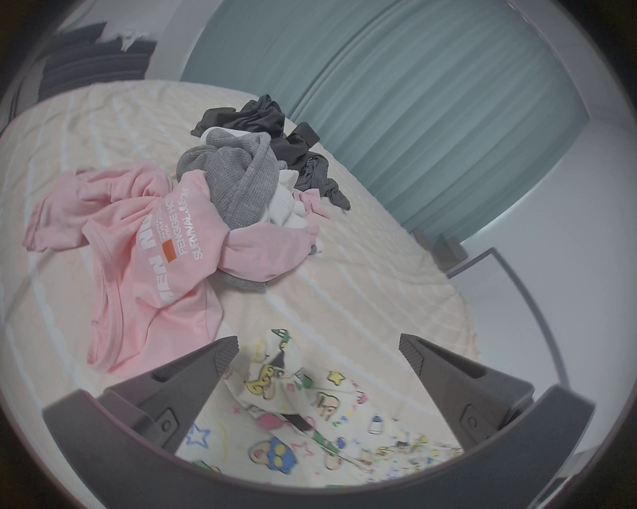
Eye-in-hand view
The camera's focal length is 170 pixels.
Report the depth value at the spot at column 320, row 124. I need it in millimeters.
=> ~1094mm
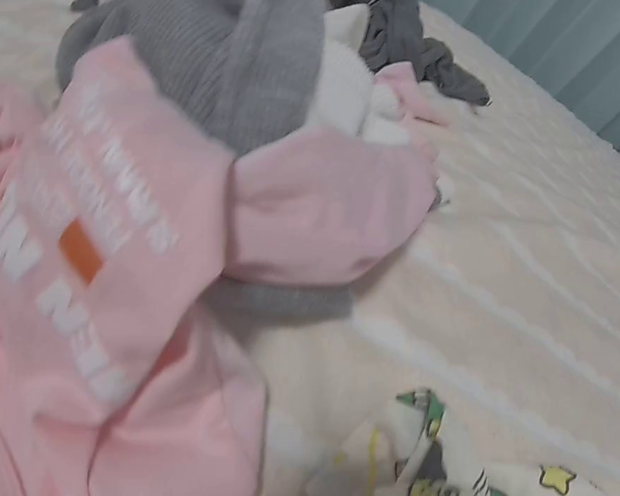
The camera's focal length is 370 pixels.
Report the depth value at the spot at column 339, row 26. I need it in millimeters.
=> ~213mm
